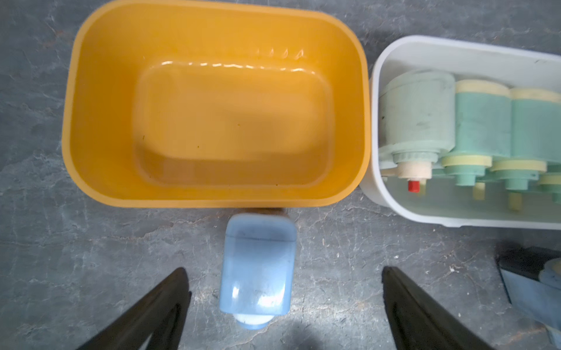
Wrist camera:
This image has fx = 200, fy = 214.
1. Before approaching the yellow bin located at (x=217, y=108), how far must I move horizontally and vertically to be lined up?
Left by 7.4 centimeters / up by 4.6 centimeters.
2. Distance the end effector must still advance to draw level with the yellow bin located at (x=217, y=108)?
Approximately 16.5 centimeters.
